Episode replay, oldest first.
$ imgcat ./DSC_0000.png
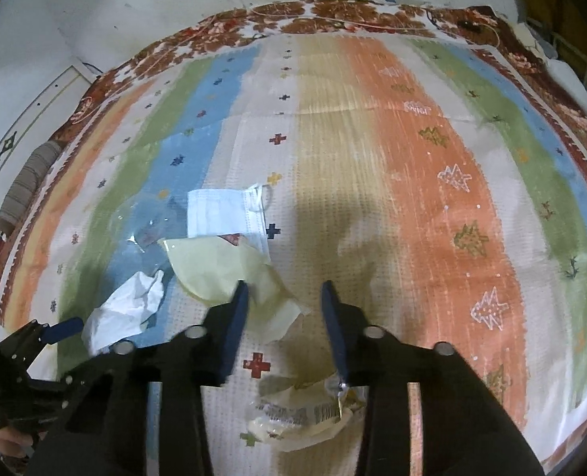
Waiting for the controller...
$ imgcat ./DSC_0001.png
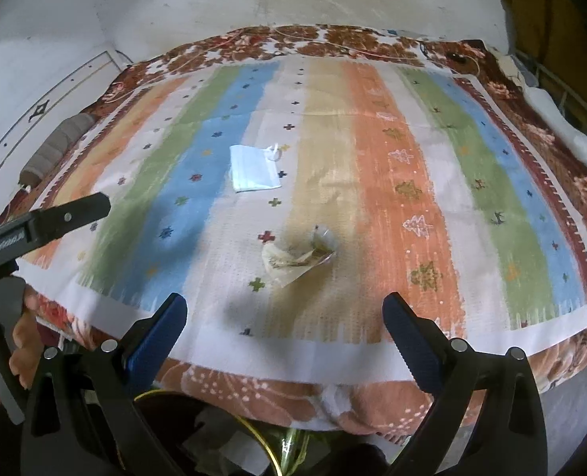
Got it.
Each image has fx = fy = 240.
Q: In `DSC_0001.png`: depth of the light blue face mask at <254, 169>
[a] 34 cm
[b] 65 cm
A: [a] 34 cm
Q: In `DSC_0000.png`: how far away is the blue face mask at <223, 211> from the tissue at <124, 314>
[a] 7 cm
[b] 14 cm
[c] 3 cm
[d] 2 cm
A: [b] 14 cm
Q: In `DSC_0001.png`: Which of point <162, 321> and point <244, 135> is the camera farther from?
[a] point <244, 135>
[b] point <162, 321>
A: [a] point <244, 135>
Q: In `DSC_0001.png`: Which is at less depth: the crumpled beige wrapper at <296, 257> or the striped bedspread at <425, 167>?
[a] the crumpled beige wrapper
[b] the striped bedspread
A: [a] the crumpled beige wrapper
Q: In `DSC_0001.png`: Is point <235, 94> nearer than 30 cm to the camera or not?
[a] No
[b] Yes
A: [a] No
